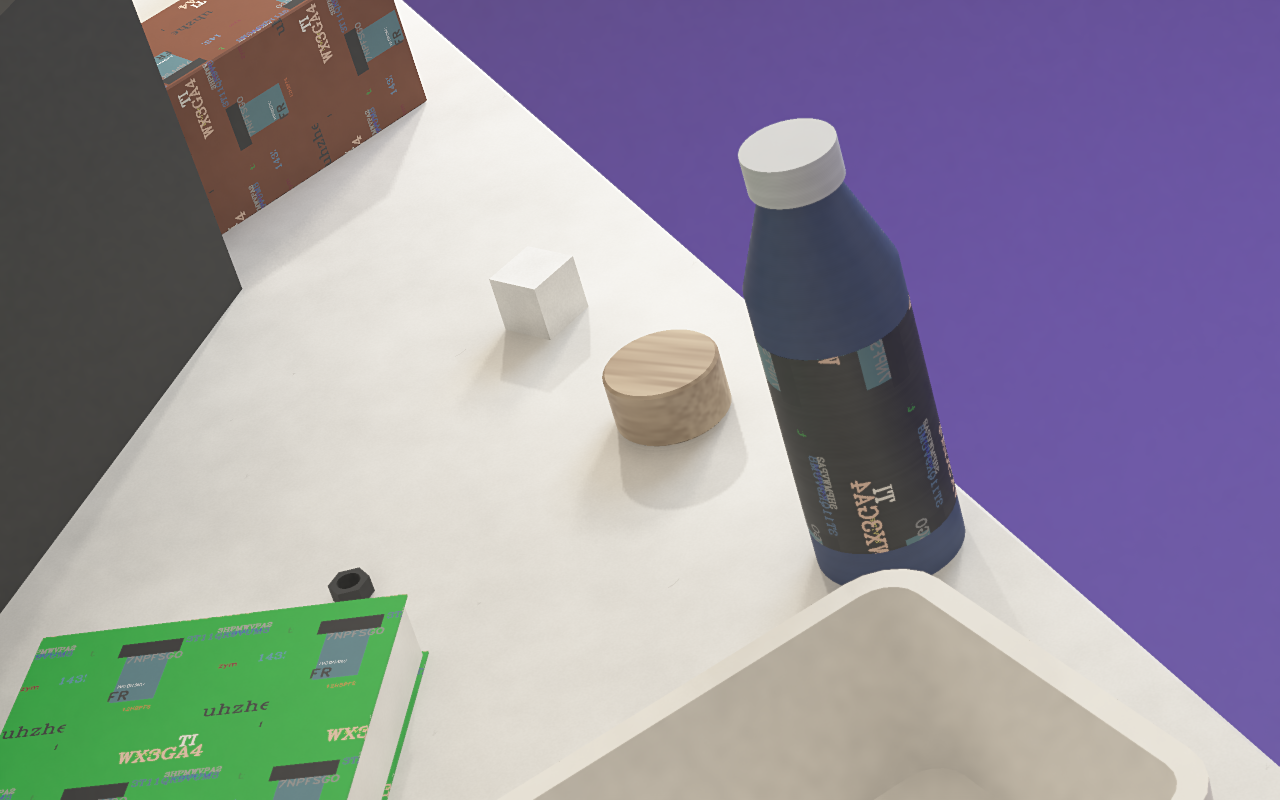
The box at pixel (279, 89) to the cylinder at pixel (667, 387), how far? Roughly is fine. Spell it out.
twelve inches

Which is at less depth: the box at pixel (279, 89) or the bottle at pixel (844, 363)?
the bottle

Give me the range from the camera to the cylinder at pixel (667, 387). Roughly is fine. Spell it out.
forty-three inches

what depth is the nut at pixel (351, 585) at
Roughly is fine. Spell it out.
forty-two inches

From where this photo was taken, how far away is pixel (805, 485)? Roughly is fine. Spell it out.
thirty-nine inches

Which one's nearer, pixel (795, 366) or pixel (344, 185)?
pixel (795, 366)

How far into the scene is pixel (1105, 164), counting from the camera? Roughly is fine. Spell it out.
ninety-four inches

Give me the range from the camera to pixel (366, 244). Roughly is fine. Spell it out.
fifty inches

